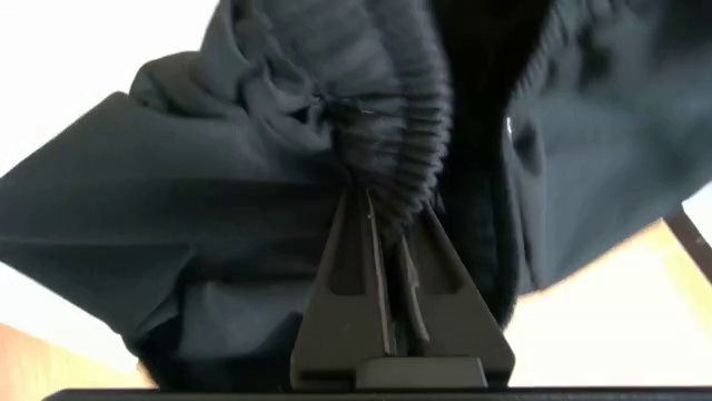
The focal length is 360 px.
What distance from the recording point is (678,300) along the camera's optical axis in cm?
121.0

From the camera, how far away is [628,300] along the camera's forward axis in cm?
120.4

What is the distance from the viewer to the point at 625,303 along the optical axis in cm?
120.1

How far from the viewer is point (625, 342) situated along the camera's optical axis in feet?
3.782

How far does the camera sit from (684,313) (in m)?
1.194

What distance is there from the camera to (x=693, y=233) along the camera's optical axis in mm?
1221

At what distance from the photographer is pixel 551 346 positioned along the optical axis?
1.140 metres

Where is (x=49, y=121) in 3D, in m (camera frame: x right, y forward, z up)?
(-0.230, 0.271, 0.058)

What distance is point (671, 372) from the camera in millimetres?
1124

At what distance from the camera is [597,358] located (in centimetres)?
113.2
